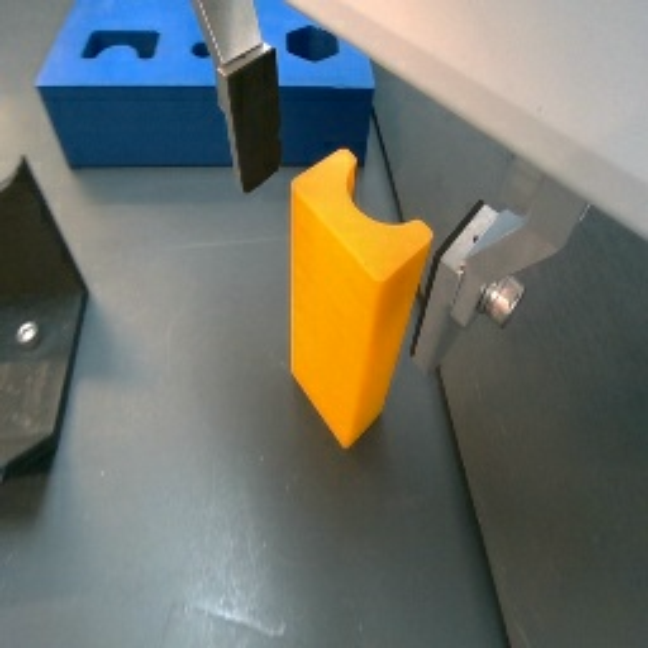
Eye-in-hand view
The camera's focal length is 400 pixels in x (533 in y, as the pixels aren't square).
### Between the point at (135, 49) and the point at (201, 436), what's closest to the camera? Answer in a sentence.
The nearer one is the point at (201, 436).

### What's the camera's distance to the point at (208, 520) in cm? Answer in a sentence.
Its depth is about 18.8 cm.

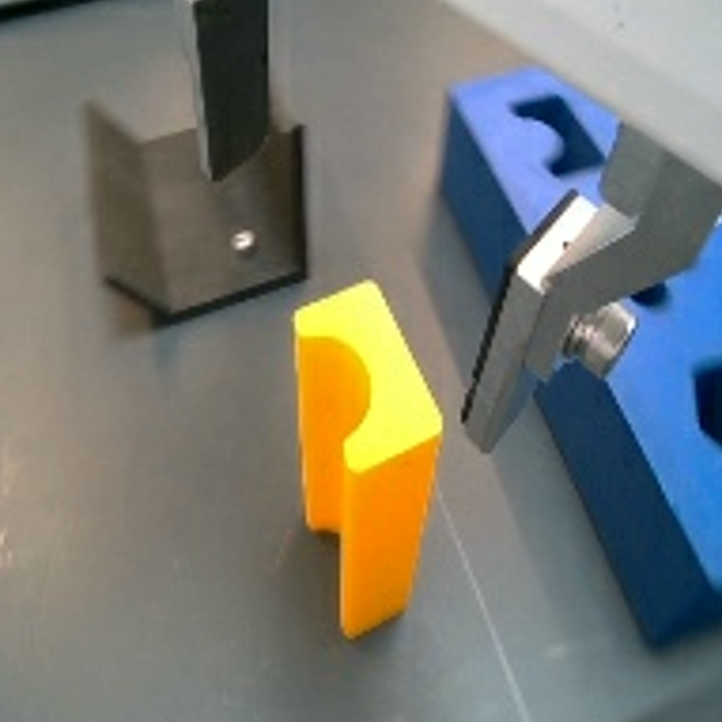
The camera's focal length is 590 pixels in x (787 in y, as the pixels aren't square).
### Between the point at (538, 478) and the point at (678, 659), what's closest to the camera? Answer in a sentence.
The nearer one is the point at (678, 659).

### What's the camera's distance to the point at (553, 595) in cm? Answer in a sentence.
Its depth is about 25.2 cm.

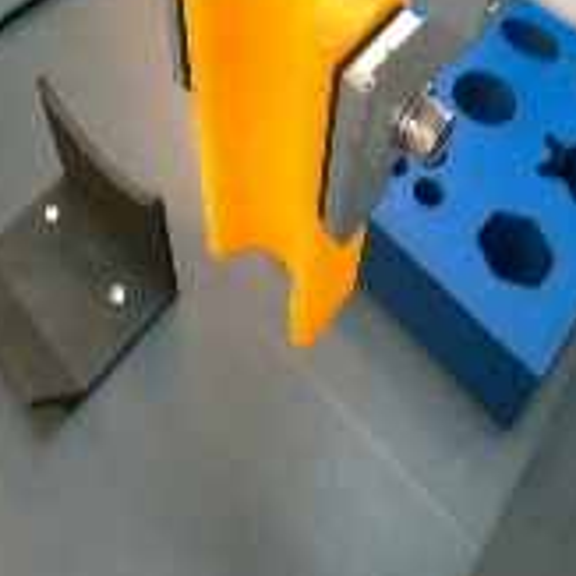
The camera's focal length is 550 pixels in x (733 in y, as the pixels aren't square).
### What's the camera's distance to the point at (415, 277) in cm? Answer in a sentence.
Its depth is about 32.8 cm.

